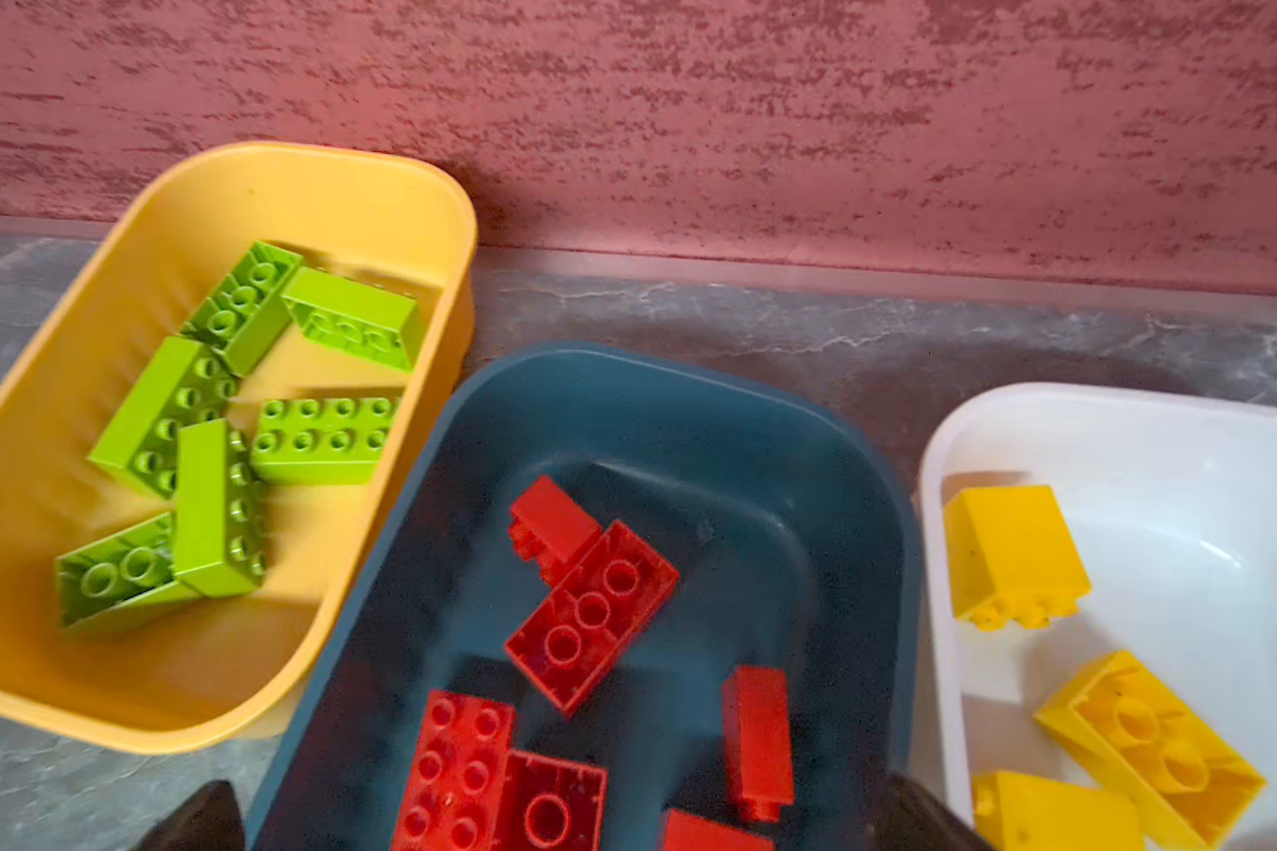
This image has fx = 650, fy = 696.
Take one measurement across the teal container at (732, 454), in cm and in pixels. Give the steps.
True size ≈ 17.0 cm
Opposite edges: (308, 687), (909, 733)
Apparent size = √((909 − 308)² + (733 − 687)²) = 603 px
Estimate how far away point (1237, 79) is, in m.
0.256
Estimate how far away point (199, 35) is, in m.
0.300
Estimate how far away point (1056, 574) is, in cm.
22.4
